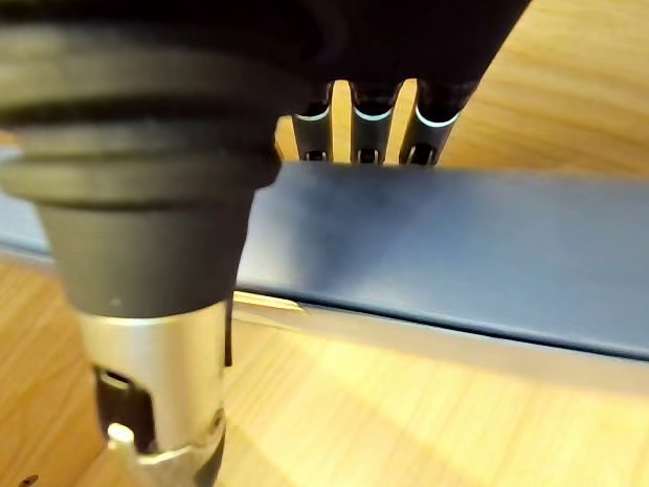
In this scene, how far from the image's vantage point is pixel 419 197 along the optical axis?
0.361 feet

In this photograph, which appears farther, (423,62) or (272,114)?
(423,62)

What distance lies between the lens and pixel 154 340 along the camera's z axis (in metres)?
0.06

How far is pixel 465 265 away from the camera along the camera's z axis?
3.81 inches

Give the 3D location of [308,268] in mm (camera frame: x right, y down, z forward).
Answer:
(-5, 8, 97)

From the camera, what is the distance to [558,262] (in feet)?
0.32

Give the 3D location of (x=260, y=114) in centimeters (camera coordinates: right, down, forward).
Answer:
(-1.2, -2.4, 6.0)

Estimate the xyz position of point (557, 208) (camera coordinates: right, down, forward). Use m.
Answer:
(0.076, -0.011, 0.106)

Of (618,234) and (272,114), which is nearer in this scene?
(272,114)

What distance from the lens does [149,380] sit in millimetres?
60

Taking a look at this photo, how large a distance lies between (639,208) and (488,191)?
4.4 cm

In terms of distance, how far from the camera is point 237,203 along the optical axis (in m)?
0.06

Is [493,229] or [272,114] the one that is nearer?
[272,114]

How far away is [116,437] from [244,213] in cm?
6.4

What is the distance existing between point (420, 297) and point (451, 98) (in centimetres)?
7.2

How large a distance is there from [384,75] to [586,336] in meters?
0.09

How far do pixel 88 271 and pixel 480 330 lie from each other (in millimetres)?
97

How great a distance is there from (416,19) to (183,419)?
0.10 metres

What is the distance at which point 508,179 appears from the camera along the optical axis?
0.11 meters

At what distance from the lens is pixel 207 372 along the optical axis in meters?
0.07

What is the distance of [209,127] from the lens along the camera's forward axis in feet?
0.18
